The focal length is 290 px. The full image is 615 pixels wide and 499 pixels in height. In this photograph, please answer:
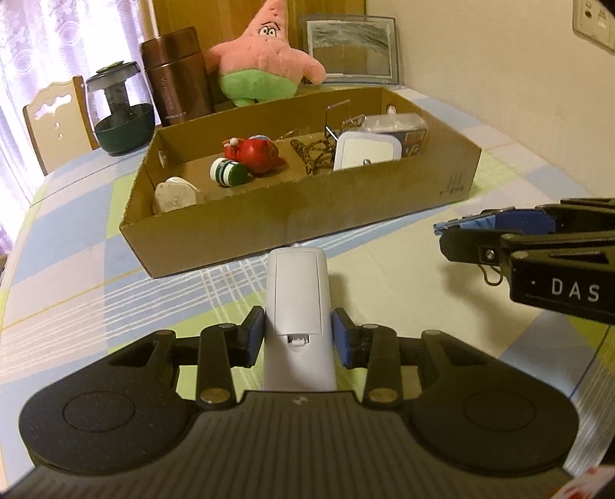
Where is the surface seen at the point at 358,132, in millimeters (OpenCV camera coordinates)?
(59, -110, 264)

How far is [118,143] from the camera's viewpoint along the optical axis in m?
0.411

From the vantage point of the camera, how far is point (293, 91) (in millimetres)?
490

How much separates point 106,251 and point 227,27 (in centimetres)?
49.3

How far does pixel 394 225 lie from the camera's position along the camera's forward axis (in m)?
0.258

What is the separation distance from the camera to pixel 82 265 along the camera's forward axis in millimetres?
250

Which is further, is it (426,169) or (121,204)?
(121,204)

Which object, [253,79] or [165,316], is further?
[253,79]

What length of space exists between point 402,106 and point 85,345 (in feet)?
1.487

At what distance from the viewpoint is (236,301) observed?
21.6 cm

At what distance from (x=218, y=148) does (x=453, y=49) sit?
487mm

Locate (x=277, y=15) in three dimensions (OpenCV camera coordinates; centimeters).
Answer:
(-4.3, -44.8, 43.0)

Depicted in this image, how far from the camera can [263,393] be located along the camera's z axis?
2.44 inches

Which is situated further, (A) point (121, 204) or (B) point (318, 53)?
(B) point (318, 53)

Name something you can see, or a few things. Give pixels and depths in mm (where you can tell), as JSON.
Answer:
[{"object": "red toy", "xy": [256, 154], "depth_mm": 302}, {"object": "shallow brown cardboard tray", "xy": [292, 215], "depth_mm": 225}, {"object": "green-and-white striped cylinder", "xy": [227, 172], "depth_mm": 296}, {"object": "white rounded-square case", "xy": [367, 154], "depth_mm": 260}, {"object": "clear-lidded box", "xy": [398, 125]}]

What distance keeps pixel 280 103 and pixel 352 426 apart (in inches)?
15.13

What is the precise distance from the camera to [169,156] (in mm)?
357

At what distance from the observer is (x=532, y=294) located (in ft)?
0.256
